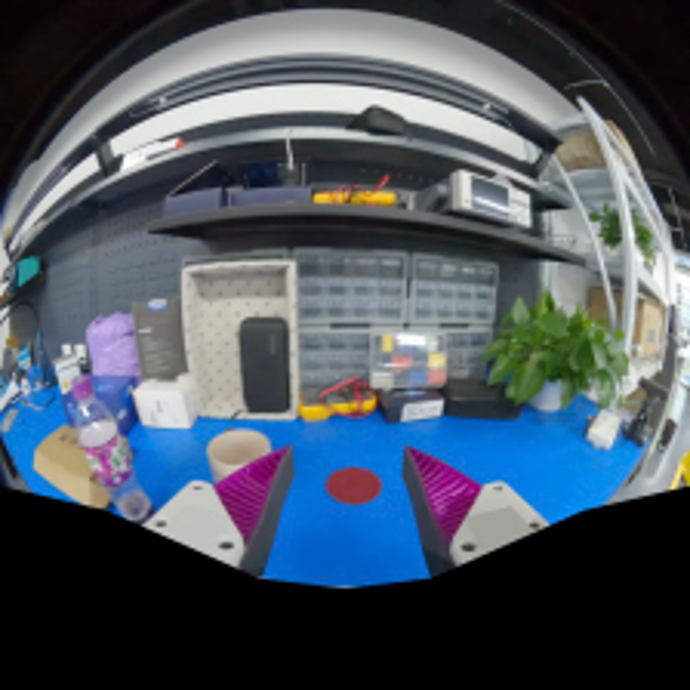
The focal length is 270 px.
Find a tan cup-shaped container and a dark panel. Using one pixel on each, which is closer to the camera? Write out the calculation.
Tan cup-shaped container: pixel (238, 451), depth ≈ 38.4 cm
Dark panel: pixel (266, 368), depth ≈ 55.2 cm
Depths: 38.4 < 55.2
Closer to the camera: tan cup-shaped container
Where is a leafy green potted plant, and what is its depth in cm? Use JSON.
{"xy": [559, 349], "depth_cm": 48.0}
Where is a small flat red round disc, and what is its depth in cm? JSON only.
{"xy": [355, 485], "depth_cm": 38.9}
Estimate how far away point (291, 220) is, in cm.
52.3
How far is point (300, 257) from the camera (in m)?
0.592
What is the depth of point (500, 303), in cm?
84.7
